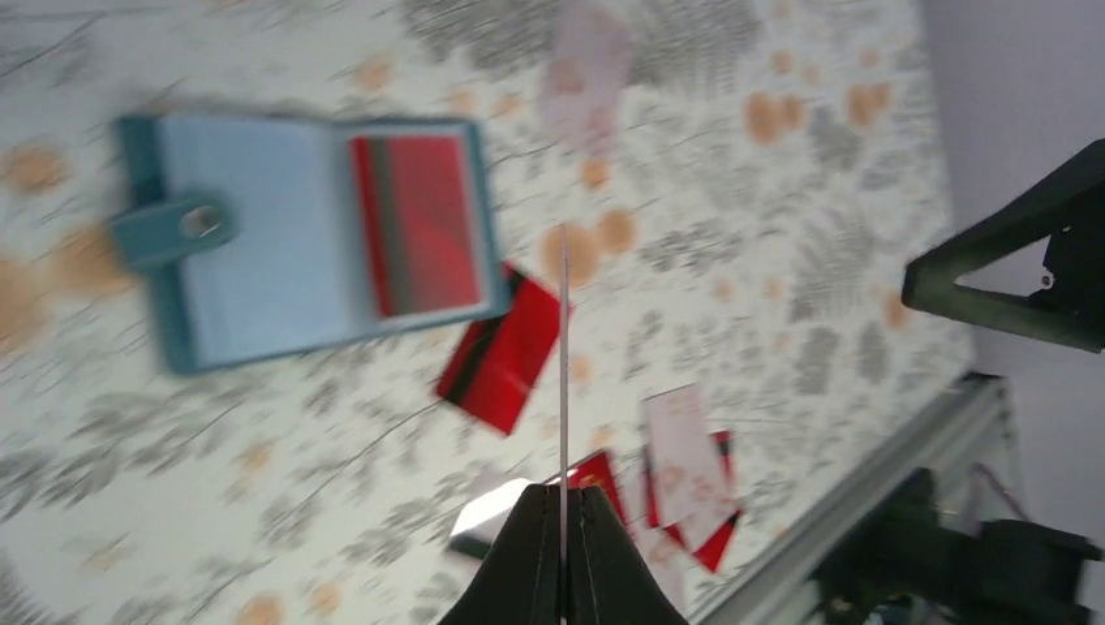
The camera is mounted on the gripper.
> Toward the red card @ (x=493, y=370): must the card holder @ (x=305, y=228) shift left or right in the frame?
Right.
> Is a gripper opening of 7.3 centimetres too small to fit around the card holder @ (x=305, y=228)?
Yes.
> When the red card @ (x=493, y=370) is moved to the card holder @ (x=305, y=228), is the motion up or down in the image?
Up.
